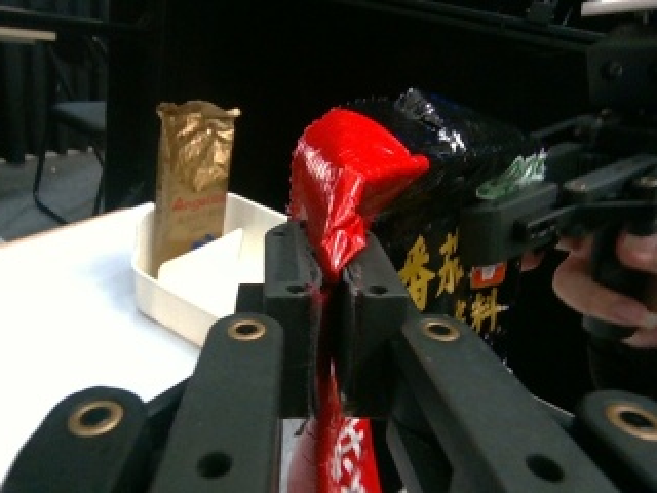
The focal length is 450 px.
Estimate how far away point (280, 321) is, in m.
0.077
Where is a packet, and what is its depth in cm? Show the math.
Pixel: (198, 126)
Endpoints: (194, 246), (198, 100)
Apparent span = √((198 - 194)² + (246 - 100)²) = 146 px
Physical span ≈ 13.8 cm
Distance = focal length · physical span / apparent span = 450 · 13.8 / 146 = 42.5 cm
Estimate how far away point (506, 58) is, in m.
0.772
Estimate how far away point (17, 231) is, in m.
1.720
